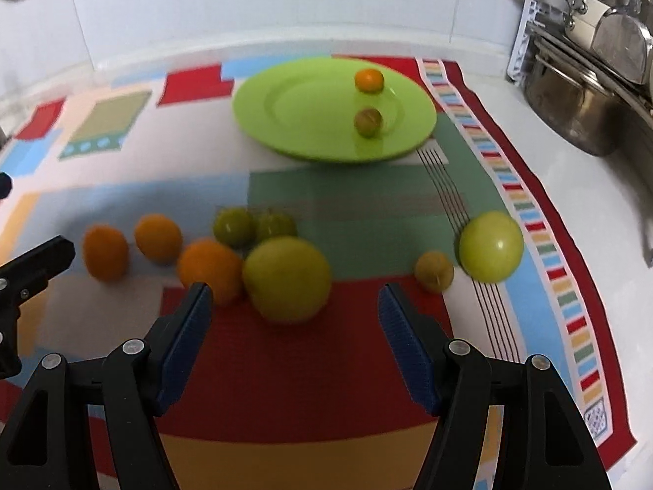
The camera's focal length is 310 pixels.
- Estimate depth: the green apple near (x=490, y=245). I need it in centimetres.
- ~16.4 centimetres
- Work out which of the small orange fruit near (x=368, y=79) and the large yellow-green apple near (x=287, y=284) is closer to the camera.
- The large yellow-green apple
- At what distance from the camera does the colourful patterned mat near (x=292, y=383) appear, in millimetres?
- ~150 millimetres
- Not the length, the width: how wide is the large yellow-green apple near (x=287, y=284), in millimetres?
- ~46 millimetres
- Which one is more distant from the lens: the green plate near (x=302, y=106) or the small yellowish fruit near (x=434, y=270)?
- The green plate
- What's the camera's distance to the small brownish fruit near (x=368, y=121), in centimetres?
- ~27.4 centimetres
